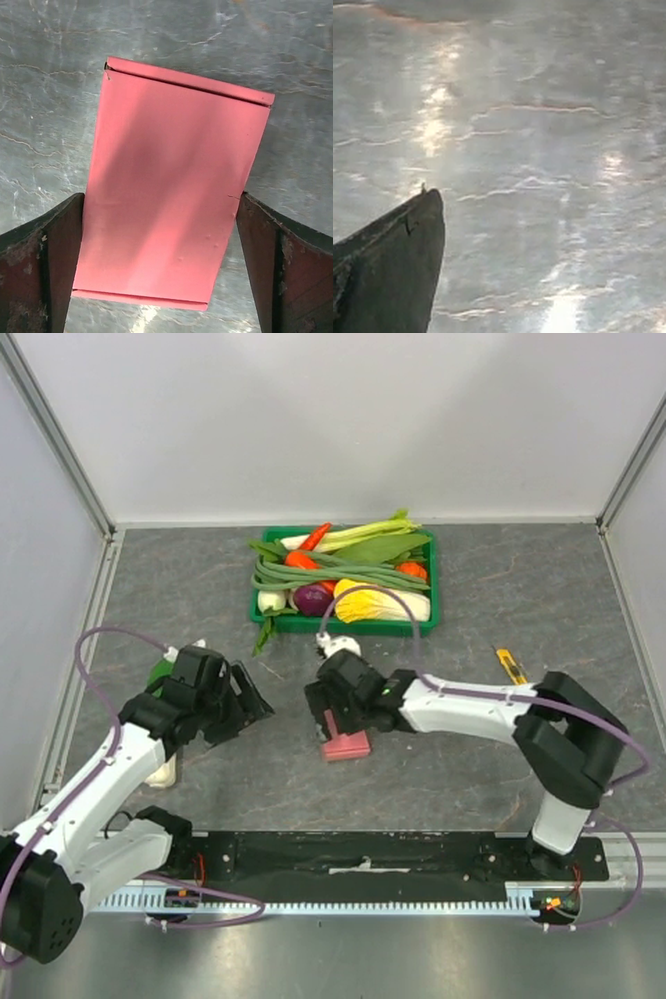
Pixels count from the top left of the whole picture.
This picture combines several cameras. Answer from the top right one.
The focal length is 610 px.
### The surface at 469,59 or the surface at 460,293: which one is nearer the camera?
surface at 469,59

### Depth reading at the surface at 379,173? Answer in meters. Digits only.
0.221

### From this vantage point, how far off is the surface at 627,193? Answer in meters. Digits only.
0.263

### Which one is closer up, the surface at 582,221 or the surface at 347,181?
surface at 347,181

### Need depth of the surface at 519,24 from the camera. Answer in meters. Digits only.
0.211

